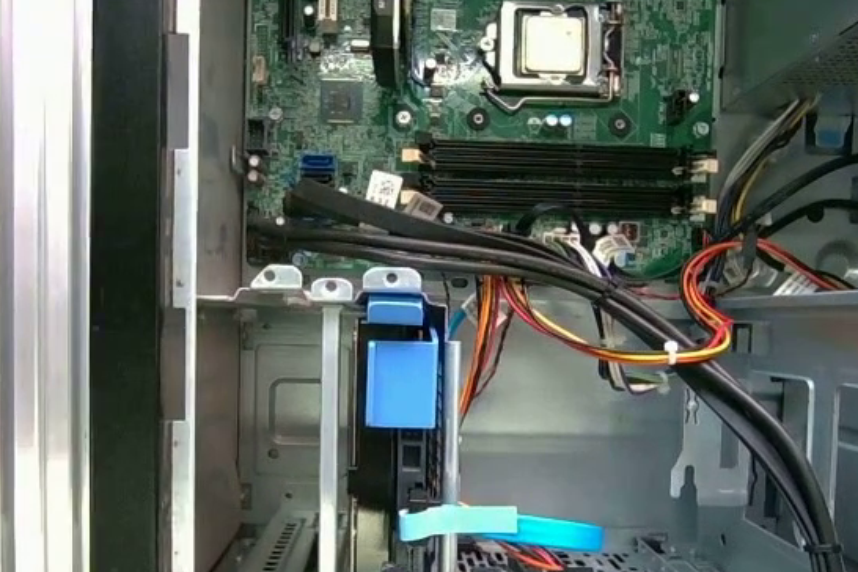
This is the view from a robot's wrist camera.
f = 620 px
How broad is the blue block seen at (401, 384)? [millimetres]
21 millimeters
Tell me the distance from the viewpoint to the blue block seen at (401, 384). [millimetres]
186 millimeters
